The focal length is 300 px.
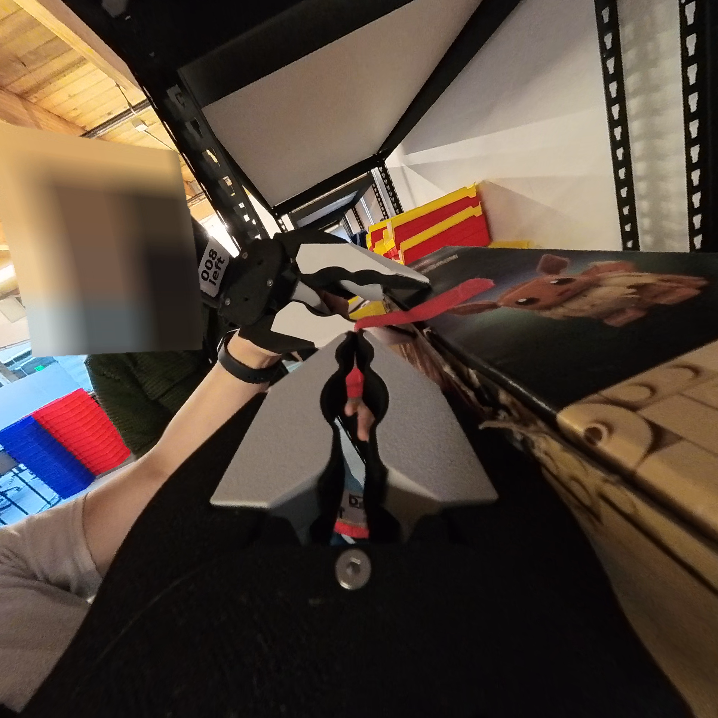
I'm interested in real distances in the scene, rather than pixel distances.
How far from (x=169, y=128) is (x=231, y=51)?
114 mm

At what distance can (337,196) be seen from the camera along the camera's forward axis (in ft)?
6.316

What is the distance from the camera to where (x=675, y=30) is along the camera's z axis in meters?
0.383

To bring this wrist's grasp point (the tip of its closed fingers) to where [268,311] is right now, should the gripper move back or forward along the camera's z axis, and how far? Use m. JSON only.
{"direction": "forward", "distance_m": 0.074}

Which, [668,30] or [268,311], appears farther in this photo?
[668,30]

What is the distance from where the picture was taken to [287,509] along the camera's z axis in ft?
0.214

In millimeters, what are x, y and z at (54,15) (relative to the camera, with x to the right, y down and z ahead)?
(-1677, -1893, 1659)

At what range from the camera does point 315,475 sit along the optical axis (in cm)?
6.9

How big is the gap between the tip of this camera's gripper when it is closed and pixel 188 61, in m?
0.370

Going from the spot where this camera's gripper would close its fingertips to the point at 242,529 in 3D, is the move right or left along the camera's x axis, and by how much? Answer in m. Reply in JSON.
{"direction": "left", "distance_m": 0.021}

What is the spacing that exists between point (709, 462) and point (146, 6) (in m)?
0.492

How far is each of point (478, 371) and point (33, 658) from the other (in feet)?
1.350

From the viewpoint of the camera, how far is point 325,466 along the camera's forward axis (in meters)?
0.072

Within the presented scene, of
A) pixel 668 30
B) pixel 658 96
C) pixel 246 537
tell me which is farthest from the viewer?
pixel 658 96

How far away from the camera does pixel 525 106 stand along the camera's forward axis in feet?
2.129

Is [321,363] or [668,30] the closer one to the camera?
[321,363]

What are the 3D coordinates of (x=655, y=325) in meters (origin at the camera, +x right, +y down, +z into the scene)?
(0.068, -0.008, 0.069)

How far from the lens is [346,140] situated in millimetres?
1026

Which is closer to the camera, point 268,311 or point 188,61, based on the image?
point 268,311

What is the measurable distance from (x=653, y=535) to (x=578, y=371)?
33 mm

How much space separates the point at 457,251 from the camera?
0.221 m

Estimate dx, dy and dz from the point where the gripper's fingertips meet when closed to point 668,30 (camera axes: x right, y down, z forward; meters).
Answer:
(0.401, -0.411, 0.236)

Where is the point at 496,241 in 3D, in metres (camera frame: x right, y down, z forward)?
(0.449, -0.382, 0.981)

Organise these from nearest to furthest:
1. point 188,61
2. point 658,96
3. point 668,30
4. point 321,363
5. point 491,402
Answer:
1. point 491,402
2. point 321,363
3. point 188,61
4. point 668,30
5. point 658,96

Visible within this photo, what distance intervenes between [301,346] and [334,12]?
0.419m

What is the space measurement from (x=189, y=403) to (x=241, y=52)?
398mm

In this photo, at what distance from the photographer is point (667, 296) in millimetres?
76
